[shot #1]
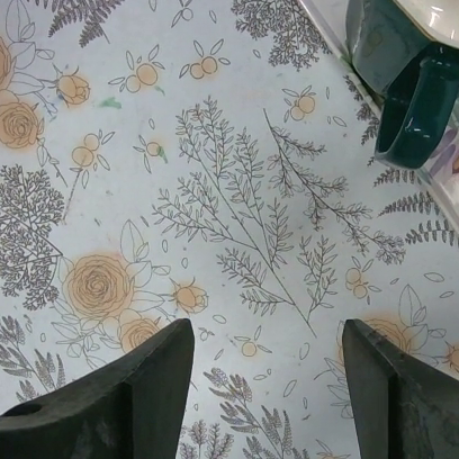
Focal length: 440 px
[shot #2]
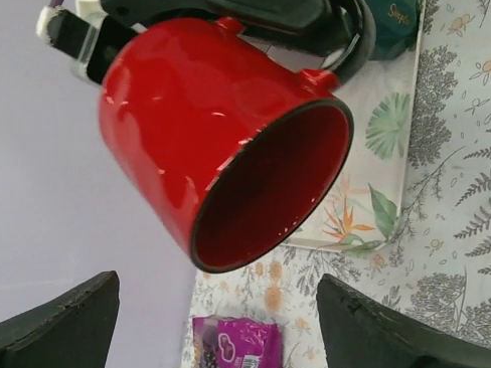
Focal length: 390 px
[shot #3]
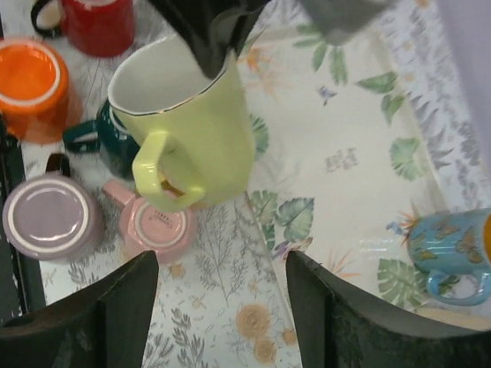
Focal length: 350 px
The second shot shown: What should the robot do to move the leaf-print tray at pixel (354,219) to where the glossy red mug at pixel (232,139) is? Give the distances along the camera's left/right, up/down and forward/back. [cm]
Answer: left by 15.1 centimetres, up by 1.3 centimetres and back by 32.7 centimetres
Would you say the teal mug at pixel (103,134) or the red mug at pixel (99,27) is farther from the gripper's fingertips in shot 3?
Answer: the red mug
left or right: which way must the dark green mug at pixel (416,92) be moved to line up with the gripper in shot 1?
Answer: left
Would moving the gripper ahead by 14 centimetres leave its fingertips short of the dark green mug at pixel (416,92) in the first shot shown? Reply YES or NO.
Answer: NO
